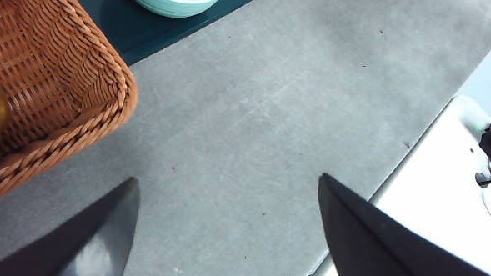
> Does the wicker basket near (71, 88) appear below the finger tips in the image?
no
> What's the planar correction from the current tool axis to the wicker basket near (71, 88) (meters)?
left 0.134 m, down 0.035 m
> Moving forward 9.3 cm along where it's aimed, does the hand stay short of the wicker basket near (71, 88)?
yes
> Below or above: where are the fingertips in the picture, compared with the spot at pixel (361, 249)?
above
